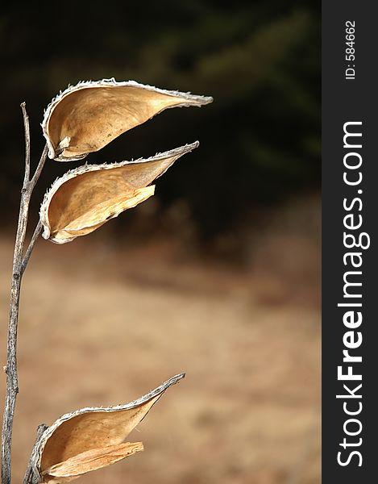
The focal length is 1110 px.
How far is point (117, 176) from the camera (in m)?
0.596
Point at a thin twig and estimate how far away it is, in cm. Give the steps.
Location: (31, 247)
Edge pixels: (21, 274), (40, 221)
Size in the image = √((40 − 21)² + (274 − 221)²) = 56 px
Actual size ≈ 3.0 cm
Distance from the camera = focal length × actual size / size in the image = 1110 × 3.0 / 56 = 59.5 cm
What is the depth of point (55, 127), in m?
0.585
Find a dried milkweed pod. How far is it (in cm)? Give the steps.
Location: (103, 114)
Edge pixels: (43, 132), (209, 97)
Size in the image = √((209 − 43)² + (132 − 97)²) = 170 px
Actual size ≈ 9.0 cm
Distance from the camera = focal length × actual size / size in the image = 1110 × 9.0 / 170 = 58.8 cm
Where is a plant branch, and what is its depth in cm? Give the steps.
Location: (26, 143)
Edge pixels: (24, 102), (24, 185)
Size in the image = 185 − 102 = 83 px
Actual size ≈ 4.4 cm
Distance from the camera = focal length × actual size / size in the image = 1110 × 4.4 / 83 = 58.8 cm
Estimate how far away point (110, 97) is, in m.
0.584
